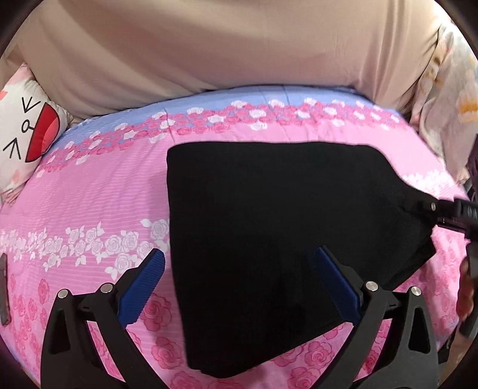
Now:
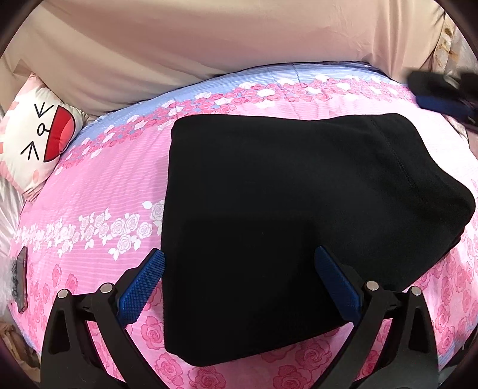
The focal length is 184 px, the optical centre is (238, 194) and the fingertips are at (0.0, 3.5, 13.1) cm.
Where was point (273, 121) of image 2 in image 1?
[267, 146]
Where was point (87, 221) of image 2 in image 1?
[76, 234]
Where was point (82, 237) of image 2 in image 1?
[72, 251]
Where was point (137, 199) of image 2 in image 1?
[134, 216]
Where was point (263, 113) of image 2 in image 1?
[257, 135]
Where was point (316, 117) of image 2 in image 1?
[306, 143]
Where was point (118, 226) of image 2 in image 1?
[114, 243]
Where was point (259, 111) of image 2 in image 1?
[253, 133]
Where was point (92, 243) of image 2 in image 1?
[84, 260]
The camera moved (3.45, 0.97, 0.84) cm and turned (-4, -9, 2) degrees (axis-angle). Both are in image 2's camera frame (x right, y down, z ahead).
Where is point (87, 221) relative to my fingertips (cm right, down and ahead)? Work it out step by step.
In image 1: (76, 234)
Lens distortion: noticeable, but triangulation still works here
Without the rotation = (76, 234) rotated by (4, 9, -2) degrees = (124, 222)
Parallax in x = 124 - 87 = 37 px
Pixels from centre = 124 - 238 = -114 px
Depth = (focal length * move right - pixels from centre * move ahead) / parallax = (184 * 3.45 - (-114) * 0.84) / 37 = (634.8 - (-95.76)) / 37 = 730.56 / 37 = 19.7 cm
Right of the camera ≈ -21.8 cm
Down from the camera ≈ 3.8 cm
Offset = (right, down, depth) - fingertips = (-21.8, 3.8, 19.7) - (0.0, 3.5, 13.1) = (-21.8, 0.3, 6.6) cm
If I closed now, would that point be between the fingertips? no
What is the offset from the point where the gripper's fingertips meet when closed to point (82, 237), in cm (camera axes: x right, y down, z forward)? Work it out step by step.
In image 1: (72, 251)
Lens distortion: noticeable, but triangulation still works here
Without the rotation = (72, 251) rotated by (4, 9, -2) degrees = (122, 236)
Parallax in x = 122 - 82 = 40 px
Pixels from centre = 122 - 238 = -116 px
Depth = (focal length * move right - pixels from centre * move ahead) / parallax = (184 * 3.45 - (-116) * 0.84) / 40 = (634.8 - (-97.44)) / 40 = 732.24 / 40 = 18.3 cm
Right of the camera ≈ -21.7 cm
Down from the camera ≈ 5.9 cm
Offset = (right, down, depth) - fingertips = (-21.7, 5.9, 18.3) - (0.0, 3.5, 13.1) = (-21.7, 2.4, 5.2) cm
If I closed now, would that point be between the fingertips? no
